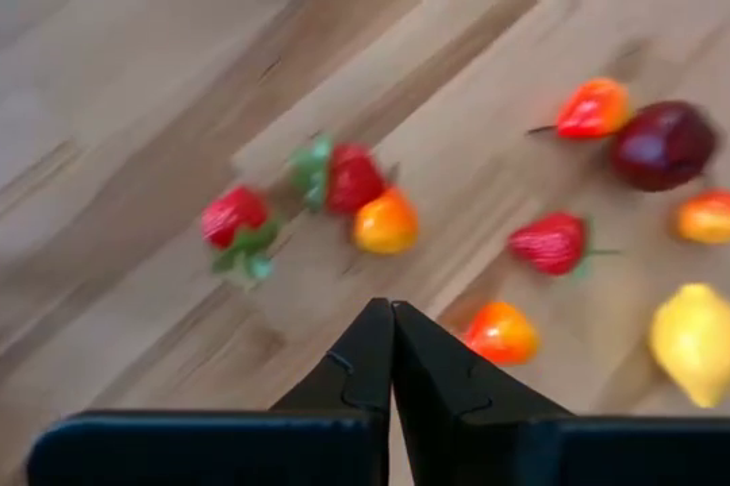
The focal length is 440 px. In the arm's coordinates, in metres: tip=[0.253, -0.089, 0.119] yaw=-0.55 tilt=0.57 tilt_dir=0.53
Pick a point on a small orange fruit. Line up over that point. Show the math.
Small orange fruit: at (715, 215)
Going straight down, the gripper lands at: (301, 318)
Error right in the picture: about 0.222 m
Error up in the picture: about 0.054 m
Picture right, in the arm's axes = (cos(yaw), sin(yaw)) = (cos(-0.55), sin(-0.55)) = (0.853, -0.523)
Picture up, in the arm's axes = (-sin(yaw), cos(yaw)) = (0.523, 0.853)
Move = error right * picture right + error up * picture up = 0.222 * (0.853, -0.523) + 0.054 * (0.523, 0.853) = (0.218, -0.070) m
New position = tip + move = (0.253, -0.089) + (0.218, -0.070) = (0.471, -0.159) m
Length of the move = sqrt(0.218^2 + (-0.070)^2) = 0.229 m
Lined up to begin with (within 0.02 m)? 0.229 >= 0.02, so no
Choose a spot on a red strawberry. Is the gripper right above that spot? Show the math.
Red strawberry: at (550, 242)
Going straight down, the gripper lands at: (301, 318)
Error right in the picture: about 0.119 m
Error up in the picture: about 0.036 m
Picture right, in the arm's axes = (cos(yaw), sin(yaw)) = (cos(-0.55), sin(-0.55)) = (0.853, -0.523)
Picture up, in the arm's axes = (-sin(yaw), cos(yaw)) = (0.523, 0.853)
Move = error right * picture right + error up * picture up = 0.119 * (0.853, -0.523) + 0.036 * (0.523, 0.853) = (0.120, -0.032) m
New position = tip + move = (0.253, -0.089) + (0.120, -0.032) = (0.373, -0.121) m
Length of the move = sqrt(0.120^2 + (-0.032)^2) = 0.124 m
Lined up (within 0.02 m)? 0.124 >= 0.02, so no
